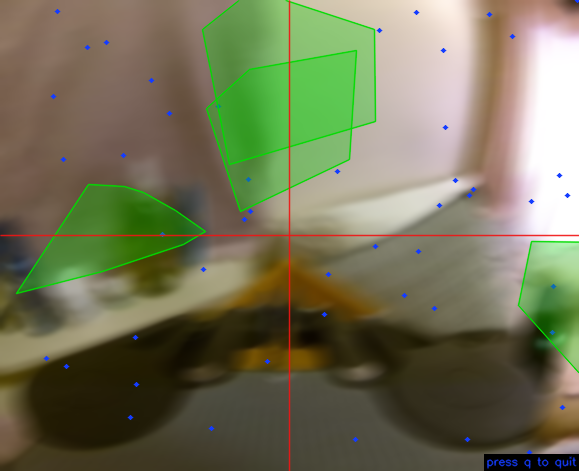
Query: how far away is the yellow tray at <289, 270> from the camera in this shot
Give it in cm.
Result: The camera is 38.0 centimetres from the yellow tray at <289, 270>.
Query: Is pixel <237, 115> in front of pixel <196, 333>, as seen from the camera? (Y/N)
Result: N
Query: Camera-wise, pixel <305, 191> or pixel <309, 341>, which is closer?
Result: I'd say pixel <309, 341>.
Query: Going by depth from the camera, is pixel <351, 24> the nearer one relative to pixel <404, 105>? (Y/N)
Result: Y
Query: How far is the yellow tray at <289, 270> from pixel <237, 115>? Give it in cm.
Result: approx 22.6 centimetres
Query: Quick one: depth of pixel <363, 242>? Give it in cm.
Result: 48.0 centimetres, roughly.
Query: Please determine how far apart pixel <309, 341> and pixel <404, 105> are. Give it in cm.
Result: 83.1 centimetres
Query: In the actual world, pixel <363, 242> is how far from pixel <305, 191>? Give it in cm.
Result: About 16.5 centimetres, straight-line.
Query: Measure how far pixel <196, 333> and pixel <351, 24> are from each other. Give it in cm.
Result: 62.6 centimetres
